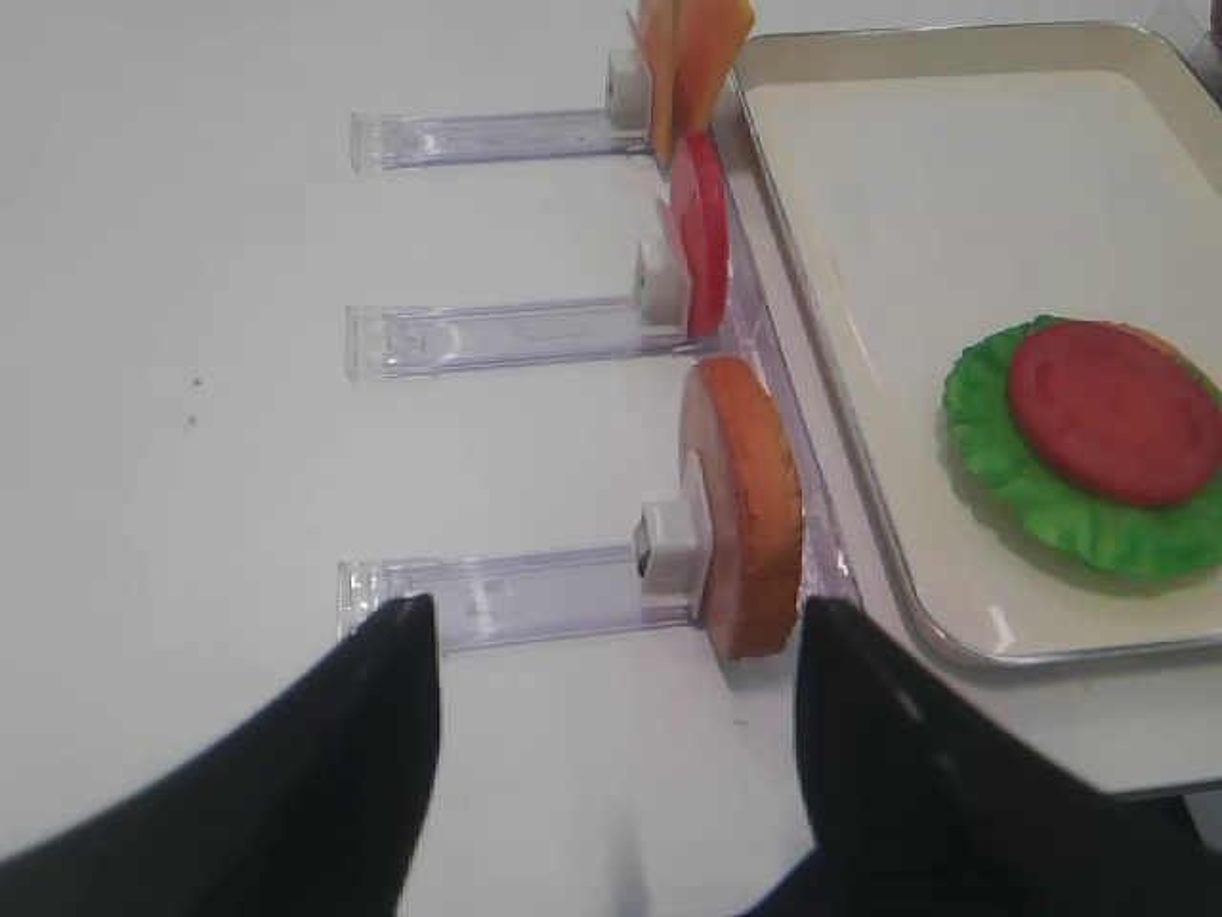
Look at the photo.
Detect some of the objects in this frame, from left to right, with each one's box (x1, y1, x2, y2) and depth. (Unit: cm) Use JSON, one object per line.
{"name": "clear plastic rail", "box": [348, 298, 718, 382], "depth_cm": 40.8}
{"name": "clear plastic rail", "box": [351, 109, 649, 174], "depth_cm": 48.7}
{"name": "white plastic block", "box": [605, 48, 651, 132], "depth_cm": 46.9}
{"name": "white plastic block", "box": [634, 453, 712, 619], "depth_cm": 30.8}
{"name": "white plastic block", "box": [634, 201, 691, 332], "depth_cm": 38.7}
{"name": "red toy tomato slice", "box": [670, 132, 729, 336], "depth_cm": 35.9}
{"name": "brown toy bread slice", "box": [680, 357, 802, 659], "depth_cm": 26.6}
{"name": "white tray", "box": [735, 23, 1222, 665], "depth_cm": 47.5}
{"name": "green toy lettuce", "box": [943, 315, 1222, 579], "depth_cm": 34.2}
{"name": "red toy tomato slice", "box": [1008, 321, 1222, 506], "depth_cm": 35.9}

